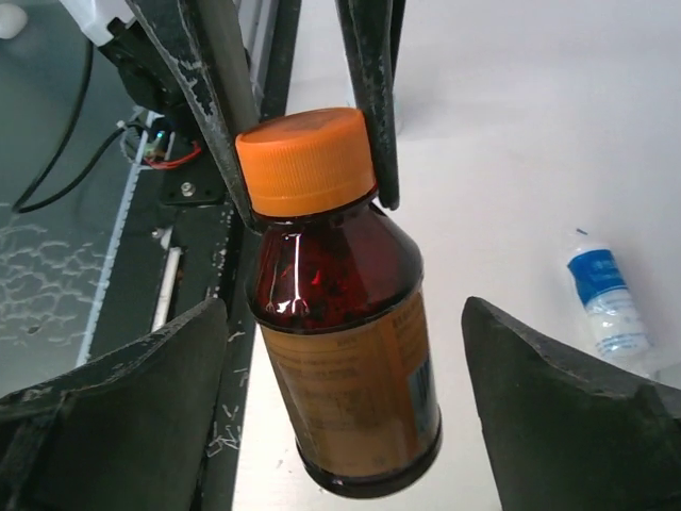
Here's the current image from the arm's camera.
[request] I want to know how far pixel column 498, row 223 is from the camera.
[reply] about 39.0 centimeters
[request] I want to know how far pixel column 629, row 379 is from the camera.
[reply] about 8.4 centimeters
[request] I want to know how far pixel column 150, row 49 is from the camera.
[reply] about 36.7 centimeters
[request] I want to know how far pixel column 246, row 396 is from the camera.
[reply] about 38.2 centimeters
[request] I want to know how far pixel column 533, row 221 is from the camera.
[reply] about 38.3 centimeters
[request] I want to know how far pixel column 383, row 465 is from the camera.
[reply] about 11.8 centimeters
